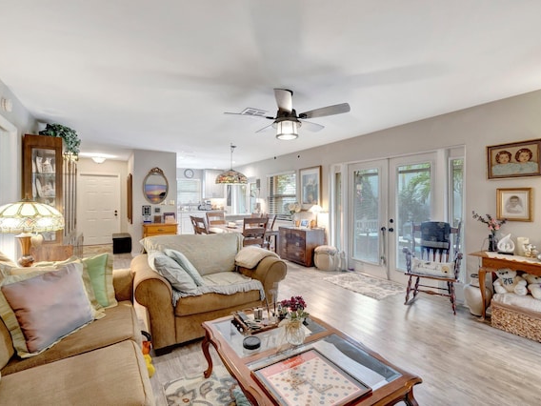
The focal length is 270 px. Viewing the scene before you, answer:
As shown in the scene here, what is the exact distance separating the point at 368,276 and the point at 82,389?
4.32 metres

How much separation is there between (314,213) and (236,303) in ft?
11.7

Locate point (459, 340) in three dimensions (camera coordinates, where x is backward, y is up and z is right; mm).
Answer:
(-2534, -1311, 1802)

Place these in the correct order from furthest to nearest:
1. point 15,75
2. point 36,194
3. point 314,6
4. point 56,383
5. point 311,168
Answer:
1. point 311,168
2. point 36,194
3. point 15,75
4. point 314,6
5. point 56,383

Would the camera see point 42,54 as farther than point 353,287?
No

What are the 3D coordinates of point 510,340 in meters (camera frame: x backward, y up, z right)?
(-2.52, -1.31, 2.29)

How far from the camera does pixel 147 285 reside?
7.51 feet

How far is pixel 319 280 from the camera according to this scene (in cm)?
451

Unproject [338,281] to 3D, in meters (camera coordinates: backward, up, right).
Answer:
(-4.43, -1.29, 1.12)

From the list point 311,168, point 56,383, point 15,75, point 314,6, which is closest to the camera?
point 56,383

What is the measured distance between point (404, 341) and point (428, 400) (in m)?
0.78

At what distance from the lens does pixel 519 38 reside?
1898mm

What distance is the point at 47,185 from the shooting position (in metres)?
3.83

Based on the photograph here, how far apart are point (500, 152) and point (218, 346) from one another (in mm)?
3596

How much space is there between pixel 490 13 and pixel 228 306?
9.77 ft

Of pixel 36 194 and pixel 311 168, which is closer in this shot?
pixel 36 194

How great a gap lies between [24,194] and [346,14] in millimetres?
4226

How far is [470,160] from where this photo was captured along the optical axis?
3.33 m

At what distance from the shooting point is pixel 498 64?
226cm

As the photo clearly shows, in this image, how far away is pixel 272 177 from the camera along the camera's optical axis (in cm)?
740

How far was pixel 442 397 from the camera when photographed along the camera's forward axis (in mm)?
1805

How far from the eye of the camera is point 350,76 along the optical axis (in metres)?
2.53

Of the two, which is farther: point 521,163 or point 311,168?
point 311,168
